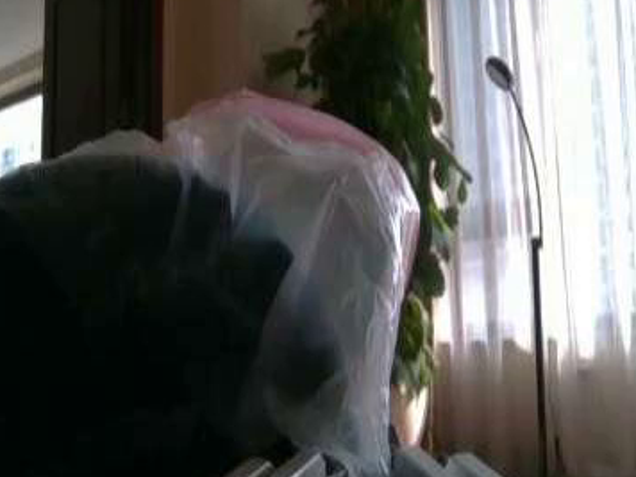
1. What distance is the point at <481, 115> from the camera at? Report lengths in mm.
Close to 2907 mm.
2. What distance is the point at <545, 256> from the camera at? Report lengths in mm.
Close to 2666 mm.
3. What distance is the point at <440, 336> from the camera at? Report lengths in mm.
Close to 2883 mm.
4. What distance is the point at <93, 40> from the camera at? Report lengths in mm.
Close to 2686 mm.
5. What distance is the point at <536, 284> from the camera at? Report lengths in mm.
Close to 2563 mm.
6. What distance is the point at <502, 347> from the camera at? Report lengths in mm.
Close to 2725 mm.
